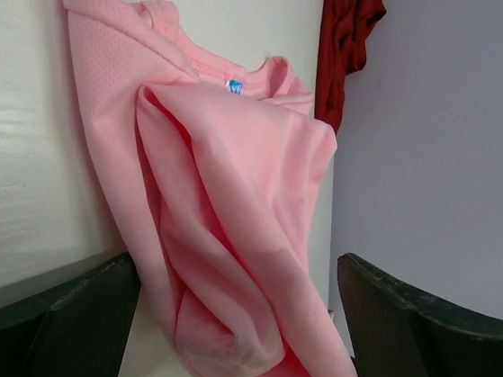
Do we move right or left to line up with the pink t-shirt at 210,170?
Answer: Left
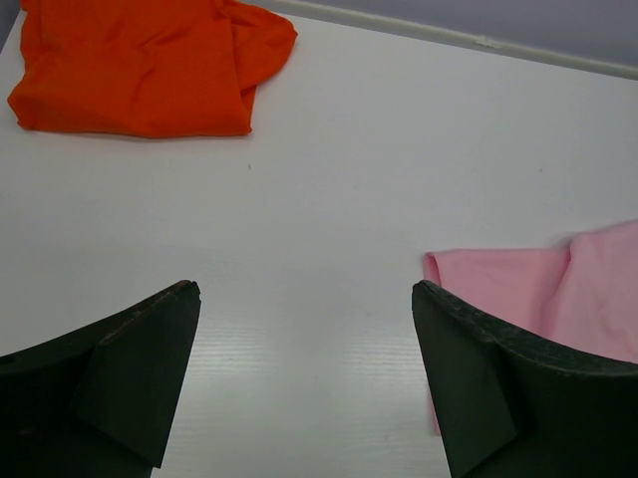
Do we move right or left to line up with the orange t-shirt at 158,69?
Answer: Left
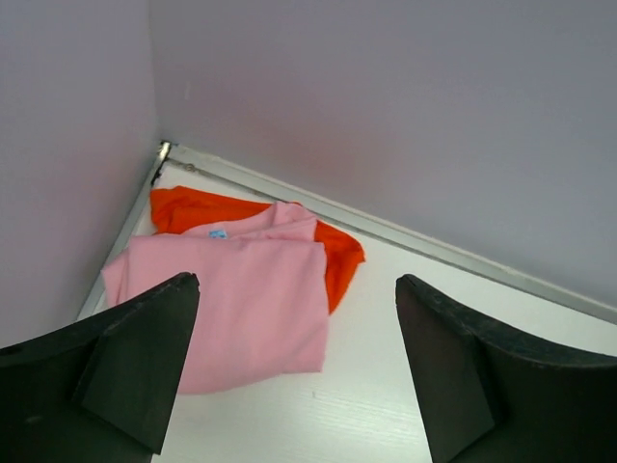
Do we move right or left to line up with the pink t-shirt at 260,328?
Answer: Left
